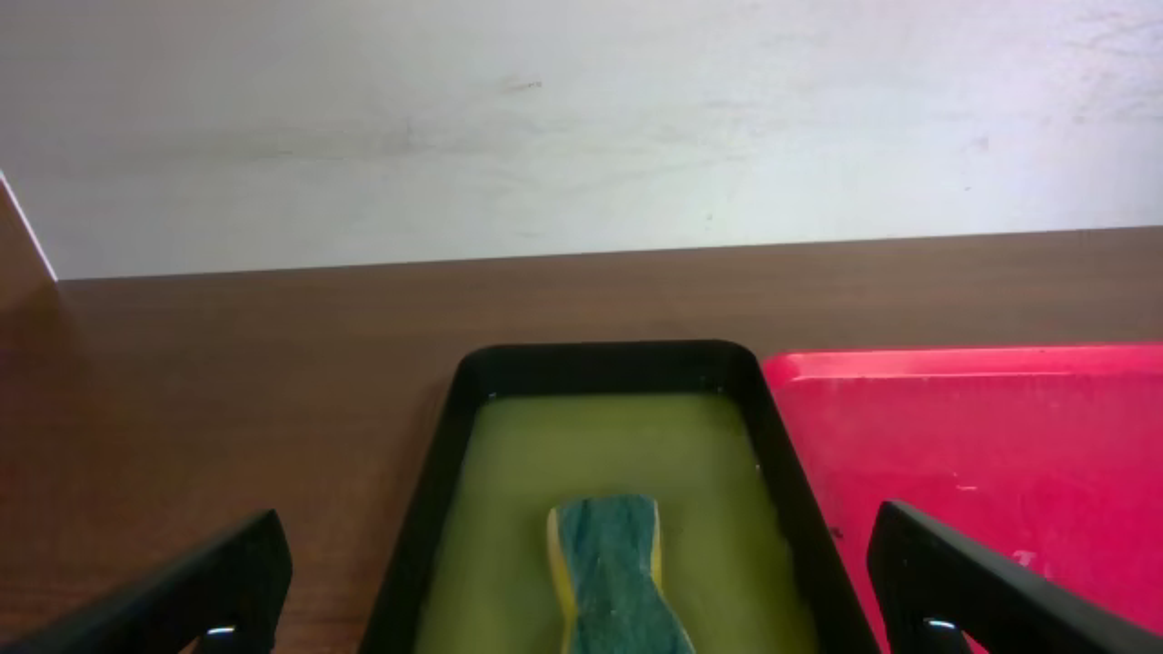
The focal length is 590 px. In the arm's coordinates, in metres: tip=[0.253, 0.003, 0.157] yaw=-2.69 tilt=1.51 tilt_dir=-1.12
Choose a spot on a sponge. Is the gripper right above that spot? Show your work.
Sponge: pixel (604, 535)
Where the gripper would land: below the picture
Gap right in the picture: about 0.004 m
Gap up in the picture: about 0.120 m
Picture right, in the arm's axes = (cos(yaw), sin(yaw)) = (cos(-2.69), sin(-2.69)) = (-0.900, -0.436)
Picture up, in the arm's axes = (-sin(yaw), cos(yaw)) = (0.436, -0.900)
Move = gap right * picture right + gap up * picture up = 0.004 * (-0.900, -0.436) + 0.120 * (0.436, -0.900) = (0.049, -0.110) m
Goal = tip + move = (0.253, 0.003) + (0.049, -0.110) = (0.302, -0.107) m
Length of the move = sqrt(0.049^2 + (-0.110)^2) = 0.120 m
Lined up (within 0.02 m)? 0.120 >= 0.02, so no
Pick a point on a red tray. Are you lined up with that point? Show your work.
Red tray: pixel (1007, 436)
Where the gripper would land: below the picture
Gap right in the picture: about 0.248 m
Gap up in the picture: about 0.207 m
Picture right, in the arm's axes = (cos(yaw), sin(yaw)) = (cos(-2.69), sin(-2.69)) = (-0.900, -0.436)
Picture up, in the arm's axes = (-sin(yaw), cos(yaw)) = (0.436, -0.900)
Move = gap right * picture right + gap up * picture up = 0.248 * (-0.900, -0.436) + 0.207 * (0.436, -0.900) = (-0.133, -0.294) m
Goal = tip + move = (0.253, 0.003) + (-0.133, -0.294) = (0.120, -0.291) m
Length of the move = sqrt((-0.133)^2 + (-0.294)^2) = 0.323 m
Lined up (within 0.02 m)? 0.323 >= 0.02, so no
